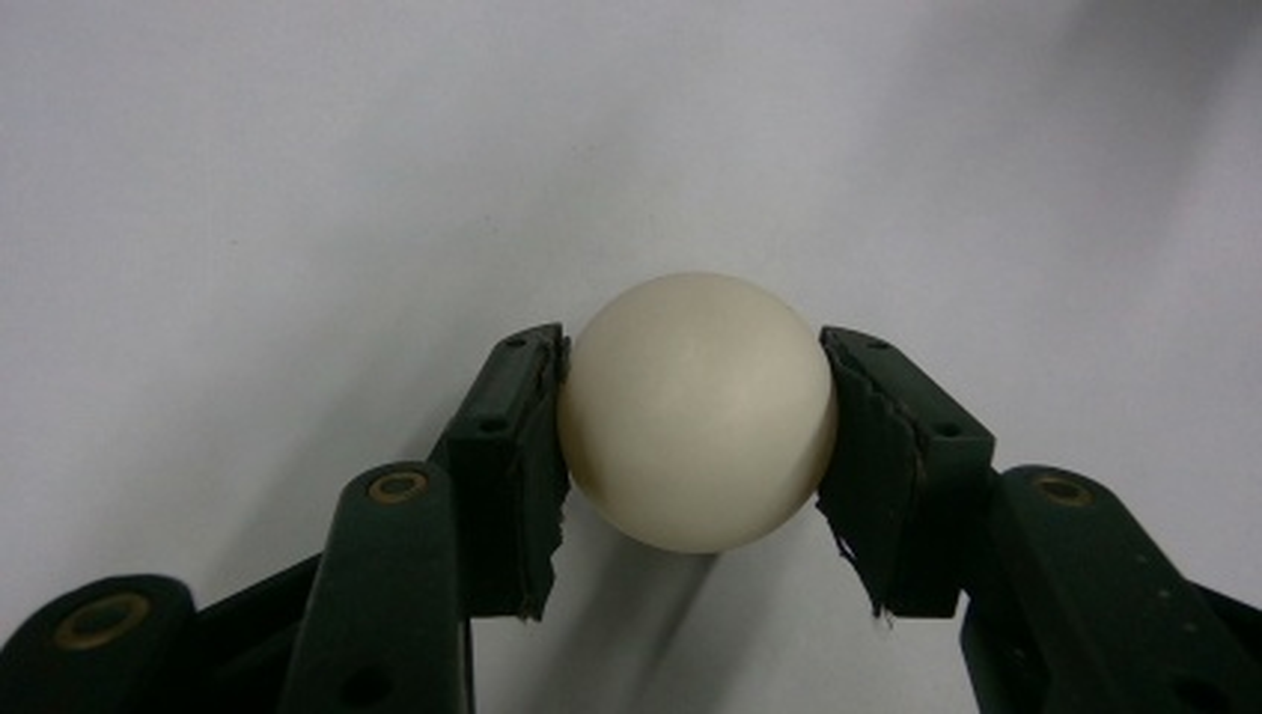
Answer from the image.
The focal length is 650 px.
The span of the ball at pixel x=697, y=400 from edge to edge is 0.034 meters.
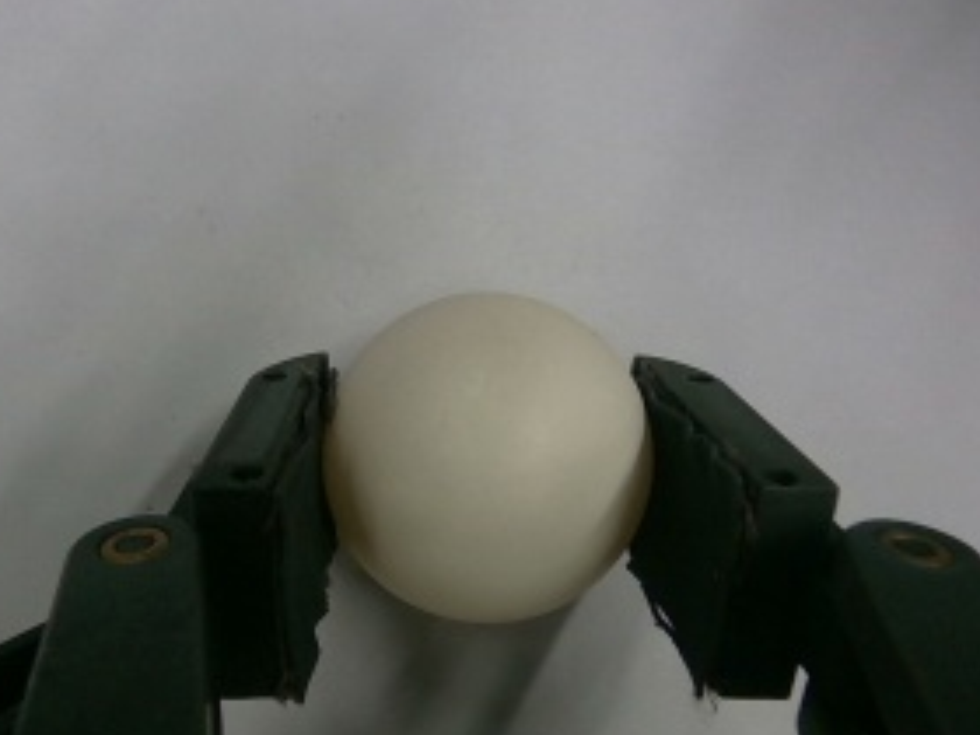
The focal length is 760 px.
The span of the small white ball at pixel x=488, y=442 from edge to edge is 0.033 meters.
